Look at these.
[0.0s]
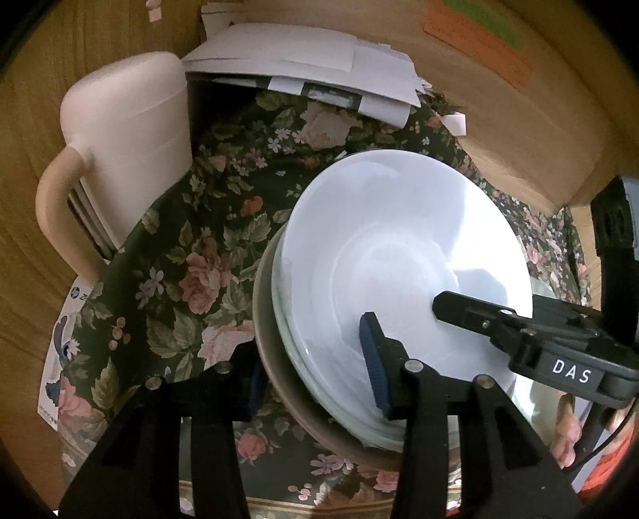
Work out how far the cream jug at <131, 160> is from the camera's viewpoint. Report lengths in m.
0.091 metres
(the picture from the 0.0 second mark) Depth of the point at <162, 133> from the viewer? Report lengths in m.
0.097 metres
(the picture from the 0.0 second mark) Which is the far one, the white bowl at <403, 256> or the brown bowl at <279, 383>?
the white bowl
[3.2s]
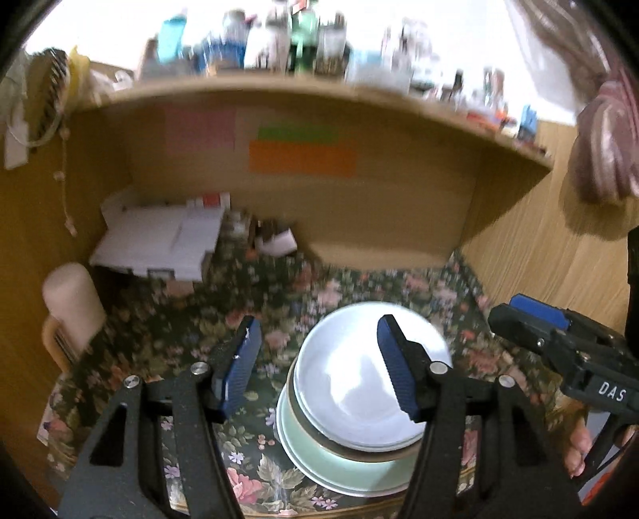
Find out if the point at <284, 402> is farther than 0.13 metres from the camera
yes
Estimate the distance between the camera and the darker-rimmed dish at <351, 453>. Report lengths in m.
0.140 metres
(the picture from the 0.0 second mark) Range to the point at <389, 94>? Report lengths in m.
0.144 metres
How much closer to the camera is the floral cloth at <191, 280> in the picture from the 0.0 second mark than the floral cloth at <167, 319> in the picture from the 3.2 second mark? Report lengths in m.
0.170 metres
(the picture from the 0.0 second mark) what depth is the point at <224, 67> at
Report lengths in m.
0.139 metres
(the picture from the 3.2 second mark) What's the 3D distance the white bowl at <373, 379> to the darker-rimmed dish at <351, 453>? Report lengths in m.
0.101 metres
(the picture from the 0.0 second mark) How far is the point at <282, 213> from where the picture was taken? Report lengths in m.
0.210 metres
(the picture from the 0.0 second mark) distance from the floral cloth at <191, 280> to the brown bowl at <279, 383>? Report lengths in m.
0.120 metres
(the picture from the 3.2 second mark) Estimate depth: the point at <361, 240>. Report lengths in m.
0.543 metres
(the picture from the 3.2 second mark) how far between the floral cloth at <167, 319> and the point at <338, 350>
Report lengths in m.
0.278 metres
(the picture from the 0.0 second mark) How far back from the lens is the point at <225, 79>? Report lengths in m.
0.148 metres
